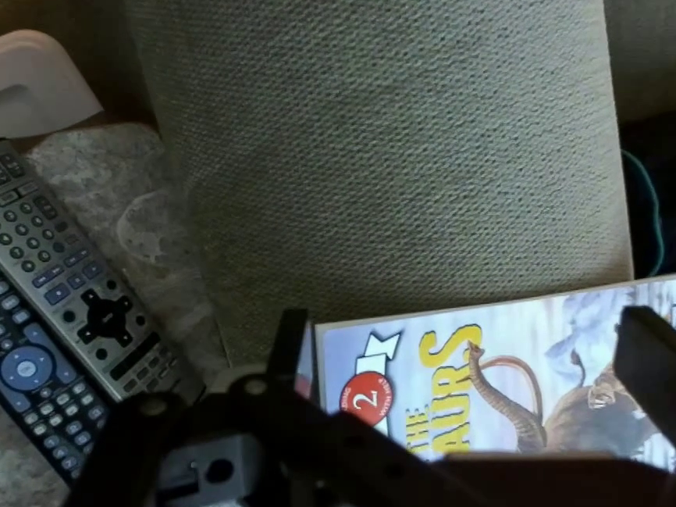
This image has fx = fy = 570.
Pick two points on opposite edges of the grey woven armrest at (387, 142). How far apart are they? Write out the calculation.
True span ≈ 23.5 cm
Edges: (178, 166), (614, 116)
Apparent span = √((614 - 178)² + (166 - 116)²) = 439 px
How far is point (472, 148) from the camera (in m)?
0.26
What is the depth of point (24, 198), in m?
0.31
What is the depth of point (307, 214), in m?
0.26
